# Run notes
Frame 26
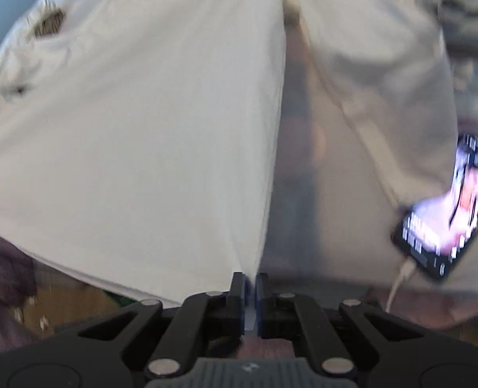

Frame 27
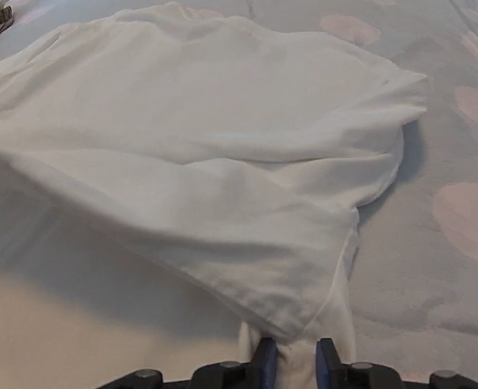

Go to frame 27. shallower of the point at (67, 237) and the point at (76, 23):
point at (67, 237)
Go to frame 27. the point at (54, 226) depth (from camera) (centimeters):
20.9
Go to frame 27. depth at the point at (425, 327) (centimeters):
15.3
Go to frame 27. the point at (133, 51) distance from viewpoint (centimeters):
34.0
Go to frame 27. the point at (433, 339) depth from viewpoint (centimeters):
14.9
